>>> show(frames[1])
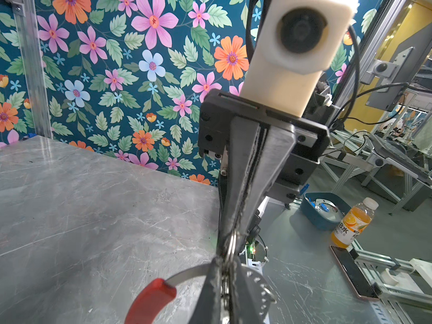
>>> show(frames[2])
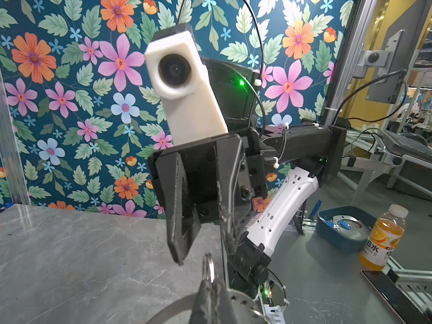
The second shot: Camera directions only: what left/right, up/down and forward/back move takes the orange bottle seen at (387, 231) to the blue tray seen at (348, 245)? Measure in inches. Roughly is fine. Left 2 in, then down 3 in, then forward 3 in.
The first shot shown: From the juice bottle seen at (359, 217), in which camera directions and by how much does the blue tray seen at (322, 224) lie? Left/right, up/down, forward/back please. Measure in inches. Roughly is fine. Left 3 in, then down 2 in, then forward 4 in.
